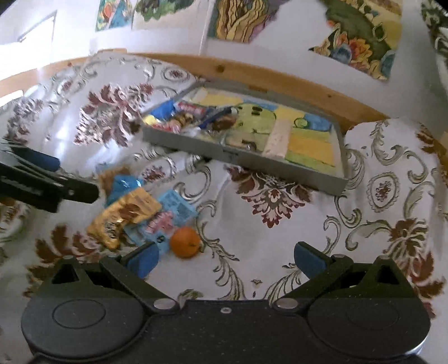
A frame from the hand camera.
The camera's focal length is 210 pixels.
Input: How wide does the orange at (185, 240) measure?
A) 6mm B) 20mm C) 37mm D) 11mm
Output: C
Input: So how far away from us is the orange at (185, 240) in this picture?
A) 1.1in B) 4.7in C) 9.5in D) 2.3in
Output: C
